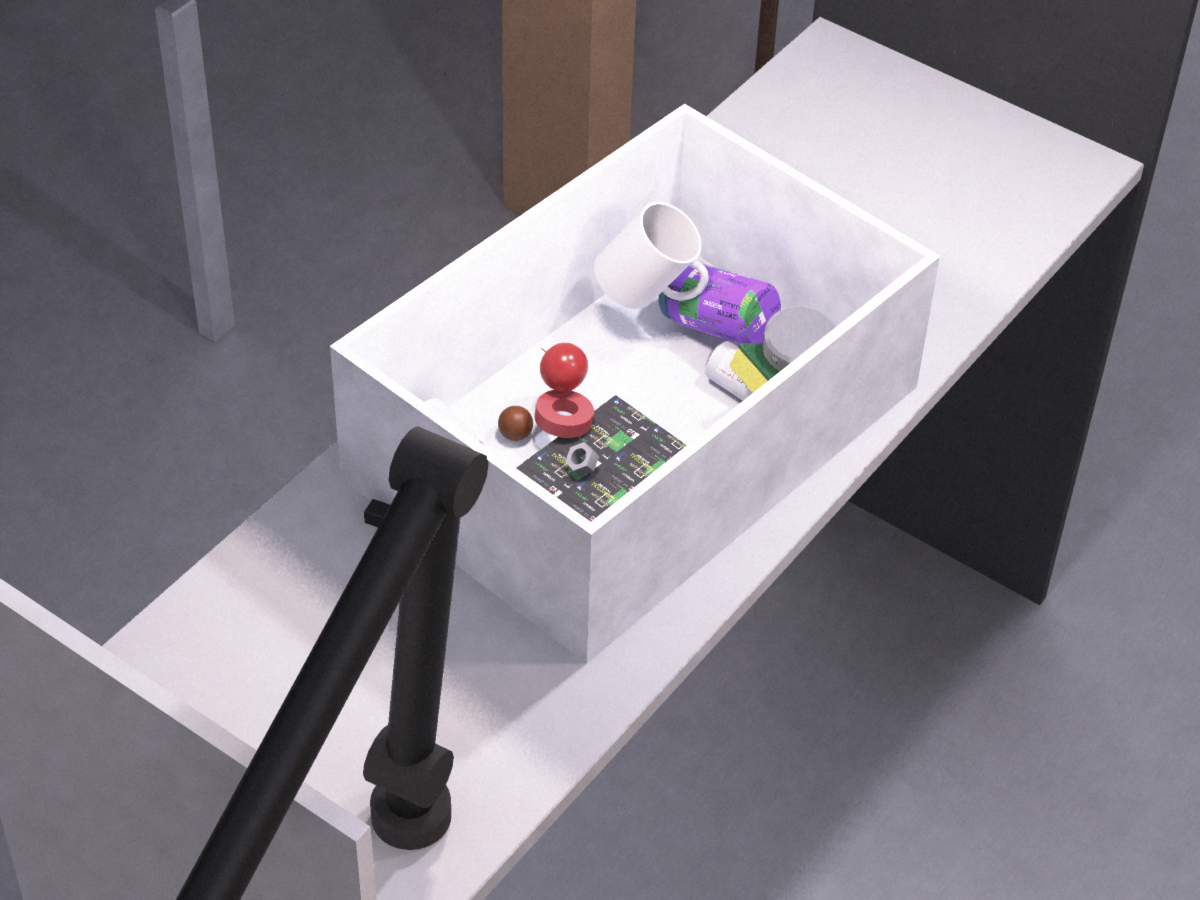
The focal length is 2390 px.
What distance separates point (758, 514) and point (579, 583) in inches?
12.48

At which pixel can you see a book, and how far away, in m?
(617, 464), 2.829 m

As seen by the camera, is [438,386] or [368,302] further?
[368,302]

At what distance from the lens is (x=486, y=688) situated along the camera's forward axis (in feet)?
8.65

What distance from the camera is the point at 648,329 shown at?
302.2cm

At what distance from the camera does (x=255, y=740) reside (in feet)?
8.46

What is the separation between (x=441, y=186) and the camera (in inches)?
182.55

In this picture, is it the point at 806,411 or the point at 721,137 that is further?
the point at 721,137

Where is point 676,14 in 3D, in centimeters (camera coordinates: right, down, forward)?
(16.1, -91.5, 502.8)

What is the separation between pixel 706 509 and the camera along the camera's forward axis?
2687 millimetres

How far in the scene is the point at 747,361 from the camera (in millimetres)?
2831

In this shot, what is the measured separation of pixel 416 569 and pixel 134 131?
2.74 meters

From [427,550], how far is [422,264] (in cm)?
228.9

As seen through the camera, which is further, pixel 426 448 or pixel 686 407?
pixel 686 407

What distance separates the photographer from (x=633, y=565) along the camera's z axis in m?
2.62

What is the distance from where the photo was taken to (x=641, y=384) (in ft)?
9.70

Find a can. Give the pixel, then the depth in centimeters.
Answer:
[793, 334], 281.2 centimeters

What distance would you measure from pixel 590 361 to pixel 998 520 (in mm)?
1152

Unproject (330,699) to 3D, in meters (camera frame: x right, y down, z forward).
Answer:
(-0.239, 0.221, 2.120)
